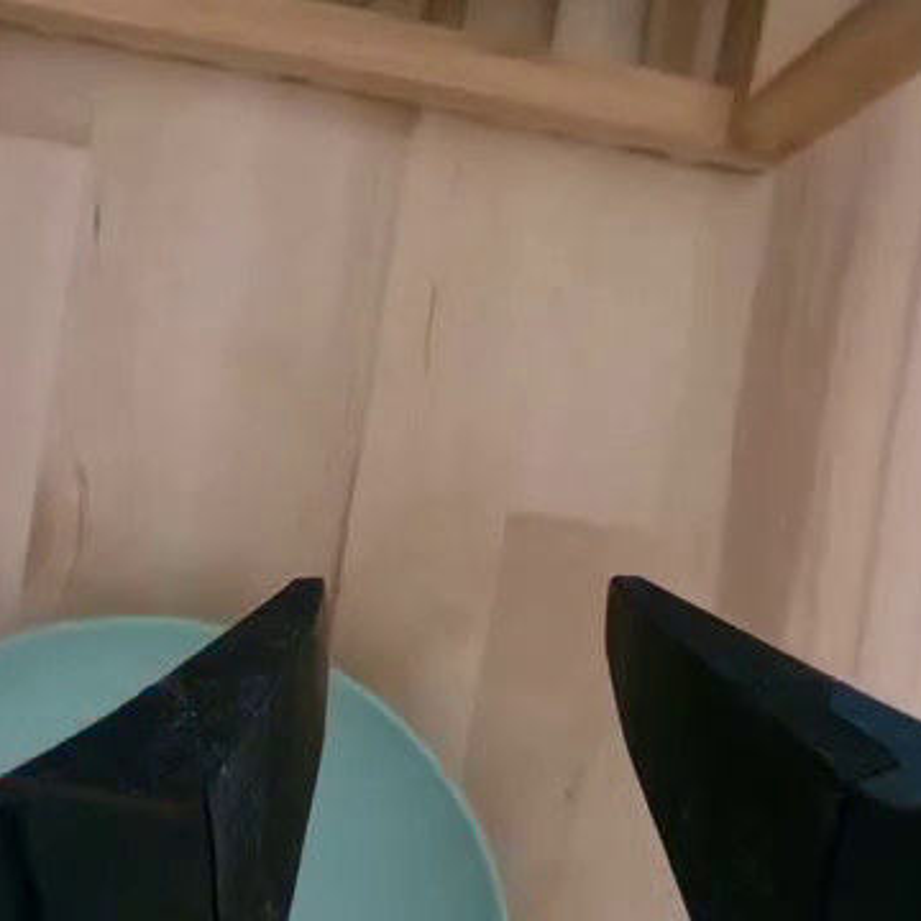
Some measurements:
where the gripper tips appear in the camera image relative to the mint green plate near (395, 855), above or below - above
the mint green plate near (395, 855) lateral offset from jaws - left 0.5 in
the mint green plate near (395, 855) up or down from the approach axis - down
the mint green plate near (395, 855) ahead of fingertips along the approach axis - 3.5 in
